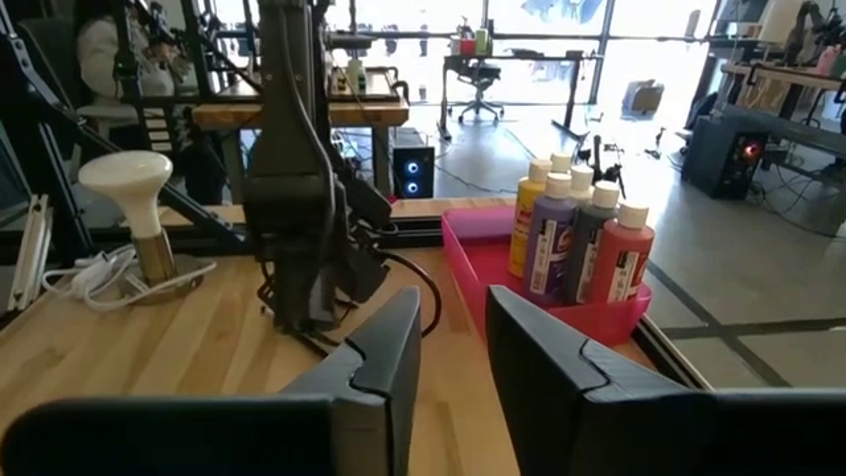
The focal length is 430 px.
To line the gripper up with the pink bottle at [627, 233], it needs to move 0.195 m to the right.
Along the gripper's pointing direction, the pink bottle at [627, 233] lies ahead of the fingertips by 0.306 m.
